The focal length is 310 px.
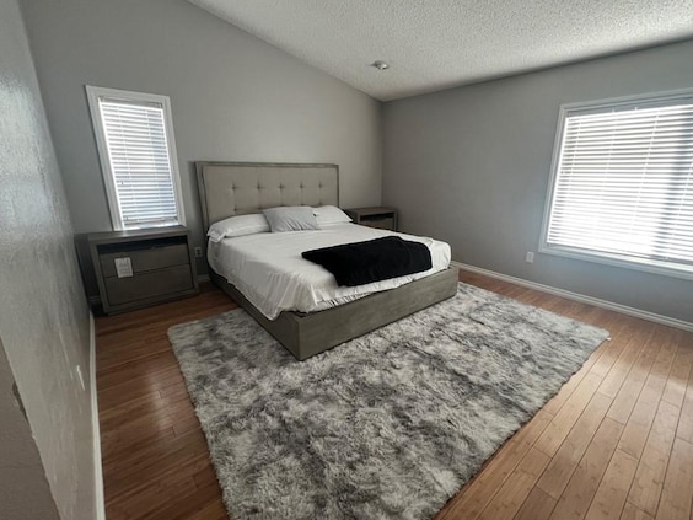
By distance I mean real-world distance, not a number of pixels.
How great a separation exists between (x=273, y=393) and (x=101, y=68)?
3.06 metres

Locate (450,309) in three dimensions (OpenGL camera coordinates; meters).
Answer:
(0.98, -0.45, -2.82)

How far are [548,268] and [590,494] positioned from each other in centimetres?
243

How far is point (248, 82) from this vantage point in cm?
340

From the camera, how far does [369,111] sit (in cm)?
447

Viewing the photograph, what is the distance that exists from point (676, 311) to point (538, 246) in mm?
1199

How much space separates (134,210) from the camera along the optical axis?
3.10m

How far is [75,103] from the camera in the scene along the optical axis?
105 inches

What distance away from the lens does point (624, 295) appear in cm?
270

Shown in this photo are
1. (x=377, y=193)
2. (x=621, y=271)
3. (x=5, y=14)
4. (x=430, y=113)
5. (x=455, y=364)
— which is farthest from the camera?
(x=377, y=193)

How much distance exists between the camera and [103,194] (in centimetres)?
292

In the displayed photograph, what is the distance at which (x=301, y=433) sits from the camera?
1.56m

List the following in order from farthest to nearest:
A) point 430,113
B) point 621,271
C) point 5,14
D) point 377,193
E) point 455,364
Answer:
point 377,193
point 430,113
point 621,271
point 455,364
point 5,14

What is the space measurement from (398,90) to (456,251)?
229cm

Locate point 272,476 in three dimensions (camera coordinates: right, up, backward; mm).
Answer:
(-310, -919, -1352)

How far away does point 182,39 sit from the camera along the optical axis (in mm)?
2999

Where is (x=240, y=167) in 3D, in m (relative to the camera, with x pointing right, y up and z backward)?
(-1.16, 1.03, -3.45)

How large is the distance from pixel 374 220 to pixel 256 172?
70.0 inches

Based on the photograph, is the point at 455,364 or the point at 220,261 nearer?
the point at 455,364

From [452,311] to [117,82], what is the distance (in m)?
3.61

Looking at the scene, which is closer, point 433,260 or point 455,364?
point 455,364

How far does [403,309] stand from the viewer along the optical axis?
2.60m

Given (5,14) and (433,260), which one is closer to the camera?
(5,14)
